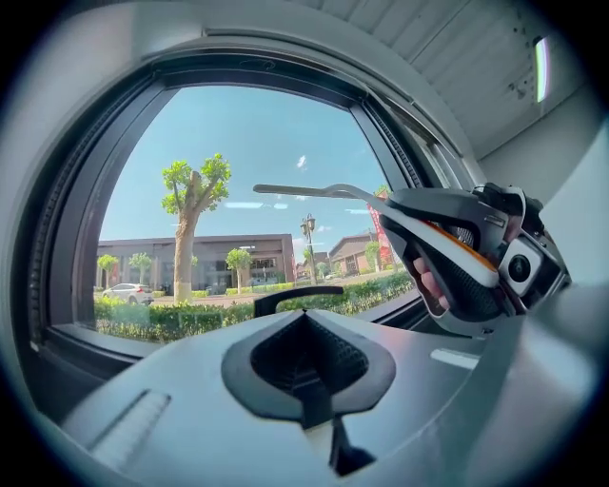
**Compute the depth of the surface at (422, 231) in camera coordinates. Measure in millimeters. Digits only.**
86

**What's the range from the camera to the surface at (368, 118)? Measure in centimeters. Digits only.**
39.4

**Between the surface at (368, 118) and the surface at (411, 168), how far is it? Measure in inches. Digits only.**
10.6

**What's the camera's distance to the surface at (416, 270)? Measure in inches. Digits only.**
4.0

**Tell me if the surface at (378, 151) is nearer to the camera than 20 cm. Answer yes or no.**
no

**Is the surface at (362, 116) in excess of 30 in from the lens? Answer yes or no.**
no

